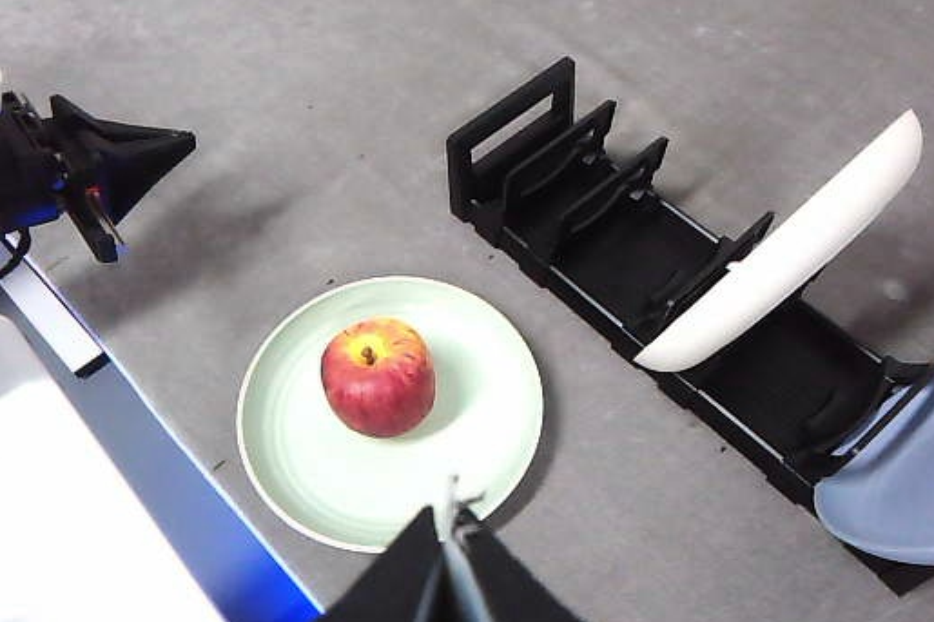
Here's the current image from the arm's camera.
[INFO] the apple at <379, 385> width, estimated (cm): 6.9
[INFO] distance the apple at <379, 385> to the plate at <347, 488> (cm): 7.9
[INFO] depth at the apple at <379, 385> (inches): 19.2
